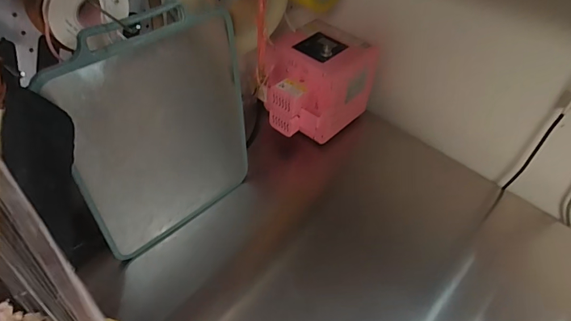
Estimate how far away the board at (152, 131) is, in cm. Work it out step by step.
Endpoints: (84, 29), (181, 226)
Physical size ≈ 33.9 cm
Size in the image = √((181 − 84)² + (226 − 29)²) = 220 px
Focal length ≈ 390 px
Depth = focal length × physical size ÷ size in the image = 390 × 33.9 ÷ 220 = 60.1 cm
